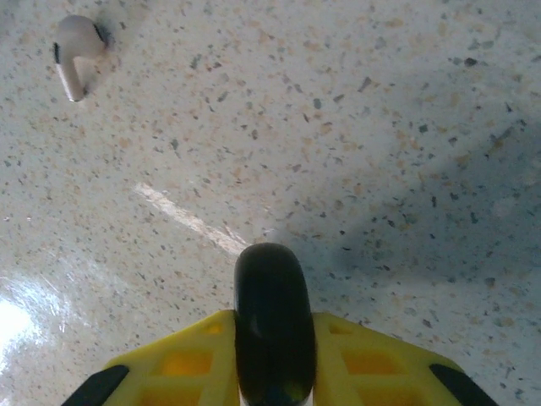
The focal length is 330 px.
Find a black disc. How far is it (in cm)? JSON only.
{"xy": [270, 297], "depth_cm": 8.0}
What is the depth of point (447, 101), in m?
0.093
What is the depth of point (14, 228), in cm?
18.7
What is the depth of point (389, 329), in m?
0.118
